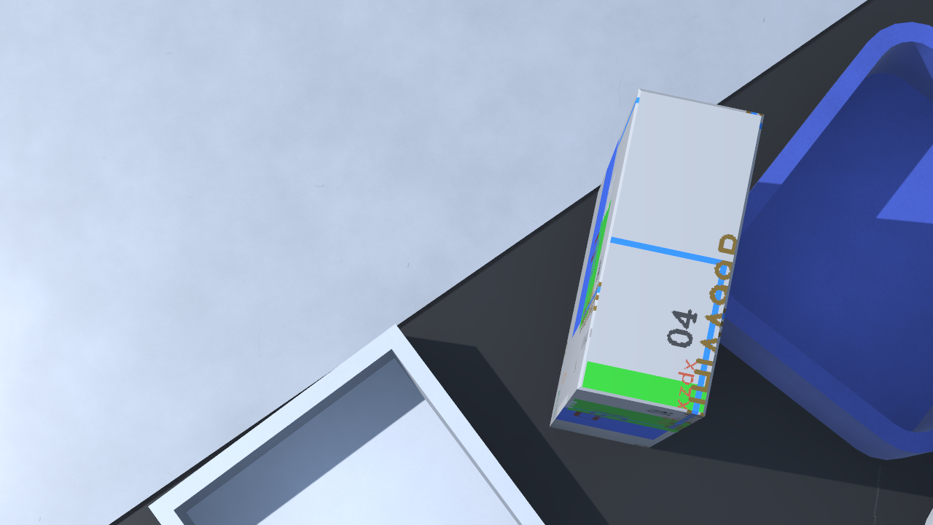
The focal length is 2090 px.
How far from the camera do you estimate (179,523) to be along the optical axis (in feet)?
2.351

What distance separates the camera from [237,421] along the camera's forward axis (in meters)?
1.399

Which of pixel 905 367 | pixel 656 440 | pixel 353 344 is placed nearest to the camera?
pixel 656 440

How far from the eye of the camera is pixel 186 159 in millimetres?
1424

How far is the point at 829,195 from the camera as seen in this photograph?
2.518 feet

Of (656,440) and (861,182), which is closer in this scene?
(656,440)

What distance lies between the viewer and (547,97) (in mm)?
1431

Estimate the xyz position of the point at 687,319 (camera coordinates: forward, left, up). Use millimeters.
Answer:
(588, -62, -16)

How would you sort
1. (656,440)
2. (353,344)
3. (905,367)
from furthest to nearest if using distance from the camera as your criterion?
(353,344) → (905,367) → (656,440)

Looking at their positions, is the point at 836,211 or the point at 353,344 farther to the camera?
the point at 353,344

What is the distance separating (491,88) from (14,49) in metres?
0.329

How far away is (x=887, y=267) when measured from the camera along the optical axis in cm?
76.4

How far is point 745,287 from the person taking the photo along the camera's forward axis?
0.763 m

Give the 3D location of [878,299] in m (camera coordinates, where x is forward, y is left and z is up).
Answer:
(0.762, -0.151, -0.013)

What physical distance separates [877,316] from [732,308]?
76 millimetres

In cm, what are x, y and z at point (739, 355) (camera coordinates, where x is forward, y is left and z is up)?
(75.7, -9.9, -3.4)

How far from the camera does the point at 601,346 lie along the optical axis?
58.7 cm

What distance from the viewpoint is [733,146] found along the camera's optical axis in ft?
1.952

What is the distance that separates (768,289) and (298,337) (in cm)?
68.3

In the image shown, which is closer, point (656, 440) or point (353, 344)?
point (656, 440)

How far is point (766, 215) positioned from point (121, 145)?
29.38 inches

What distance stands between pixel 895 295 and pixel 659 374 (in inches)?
8.08

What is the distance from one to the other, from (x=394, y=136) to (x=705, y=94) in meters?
0.216
